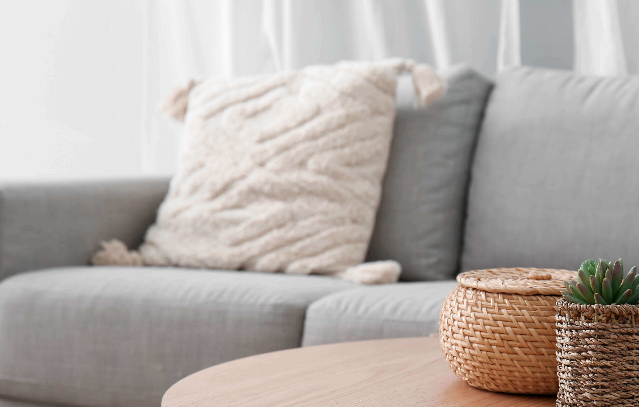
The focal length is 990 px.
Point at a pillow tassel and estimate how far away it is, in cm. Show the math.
Position in the image: (372, 272)
Opposite edges: (335, 276), (400, 270)
Size in the image = √((400 − 335)² + (276 − 270)²) = 65 px
True size ≈ 11.8 cm
Distance from the camera = focal length × true size ÷ size in the image = 990 × 11.8 ÷ 65 = 179.7 cm
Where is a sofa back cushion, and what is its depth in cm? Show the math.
Position in the image: (429, 179)
Opposite edges: (406, 279), (457, 66)
Size in the image = √((457 − 406)² + (279 − 66)²) = 219 px
True size ≈ 42.5 cm
Distance from the camera = focal length × true size ÷ size in the image = 990 × 42.5 ÷ 219 = 192.1 cm
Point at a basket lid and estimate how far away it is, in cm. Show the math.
Position in the image: (518, 280)
Opposite edges: (457, 279), (575, 278)
Size in the image = √((575 − 457)² + (279 − 278)²) = 118 px
True size ≈ 12.8 cm
Distance from the camera = focal length × true size ÷ size in the image = 990 × 12.8 ÷ 118 = 107.4 cm
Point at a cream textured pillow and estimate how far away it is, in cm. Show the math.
Position in the image: (280, 171)
Opposite edges: (96, 263), (441, 79)
Size in the image = √((441 − 96)² + (263 − 79)²) = 391 px
True size ≈ 74.9 cm
Distance from the camera = focal length × true size ÷ size in the image = 990 × 74.9 ÷ 391 = 189.6 cm
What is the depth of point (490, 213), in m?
1.847
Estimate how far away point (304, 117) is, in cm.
191.7
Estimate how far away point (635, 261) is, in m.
1.689
